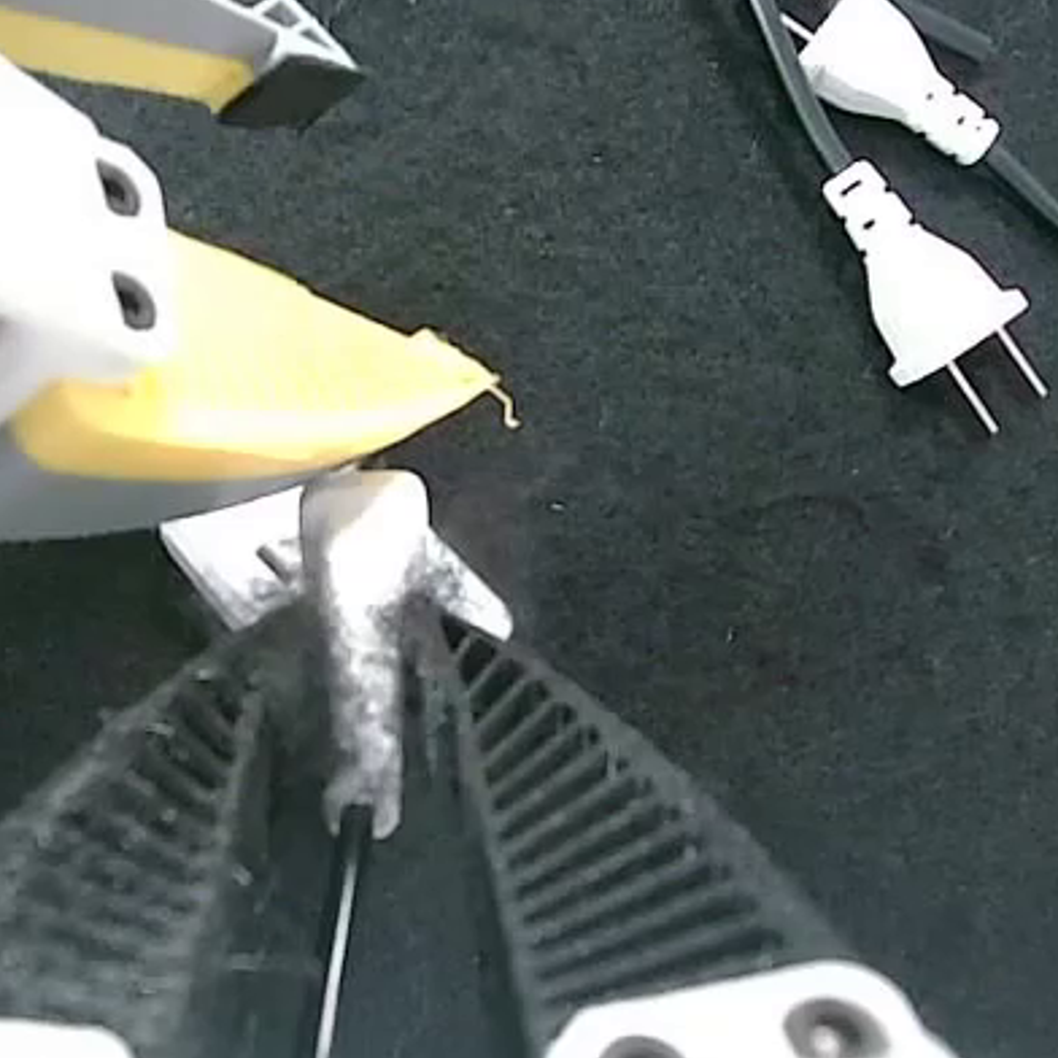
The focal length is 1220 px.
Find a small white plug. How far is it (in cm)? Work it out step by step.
Position in the image: (940, 306)
Edges: (888, 345), (965, 254)
Apparent size = sqrt((965 - 888)^2 + (345 - 254)^2) = 119 px
Actual size ≈ 2.0 cm
Depth = focal length * actual size / apparent size = 1220 * 2.0 / 119 = 20.5 cm
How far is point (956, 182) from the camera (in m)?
0.229
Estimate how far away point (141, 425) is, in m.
0.097
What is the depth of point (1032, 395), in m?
0.222
